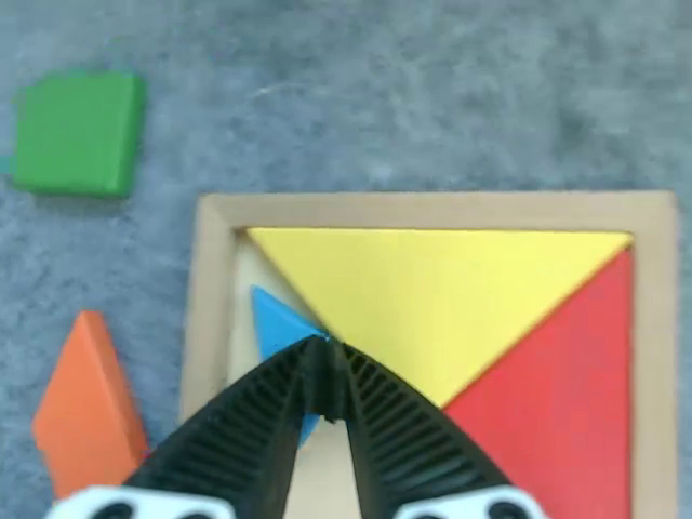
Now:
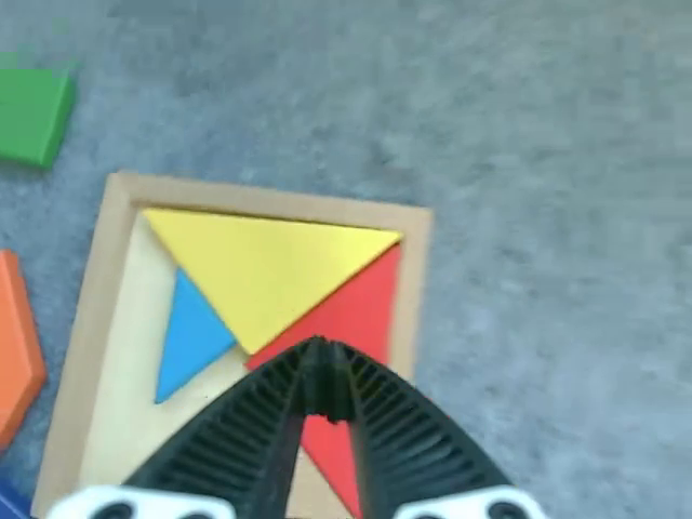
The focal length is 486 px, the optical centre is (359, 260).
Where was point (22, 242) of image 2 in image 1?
[106, 295]
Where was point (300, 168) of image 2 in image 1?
[450, 155]
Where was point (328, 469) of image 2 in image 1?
out of view
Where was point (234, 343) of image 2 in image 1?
hidden
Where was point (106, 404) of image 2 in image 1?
hidden
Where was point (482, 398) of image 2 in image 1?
out of view
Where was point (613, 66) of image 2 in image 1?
out of view
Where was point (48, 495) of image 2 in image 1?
out of view
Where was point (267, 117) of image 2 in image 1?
[396, 90]
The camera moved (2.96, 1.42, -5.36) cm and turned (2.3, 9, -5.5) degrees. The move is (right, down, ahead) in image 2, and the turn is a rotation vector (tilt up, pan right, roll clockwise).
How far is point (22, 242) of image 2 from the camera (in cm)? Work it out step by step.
Same point in image 1: (106, 295)
Lens distortion: small
Without the rotation = (106, 295) rotated by (-2.3, -9, 5.5) degrees = (-5, 288)
Disparity in y = 288 - 242 = 46 px
Pixels from centre = 288 - 260 = 28 px
Depth = (focal length * move down - pixels from centre * move ahead) / disparity = (486 * 1.42 - 28 * (-5.36)) / 46 = (690.12 - (-150.08)) / 46 = 840.2 / 46 = 18.3 cm
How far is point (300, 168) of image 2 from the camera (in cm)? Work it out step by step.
Same point in image 1: (450, 155)
Lens distortion: small
Without the rotation = (450, 155) rotated by (-2.3, -9, 5.5) degrees = (381, 182)
Disparity in x = 381 - 300 = 81 px
Pixels from centre = 381 - 359 = 22 px
Depth = (focal length * move right - pixels from centre * move ahead) / disparity = (486 * 2.96 - 22 * (-5.36)) / 81 = (1438.56 - (-117.92)) / 81 = 1556.48 / 81 = 19.2 cm
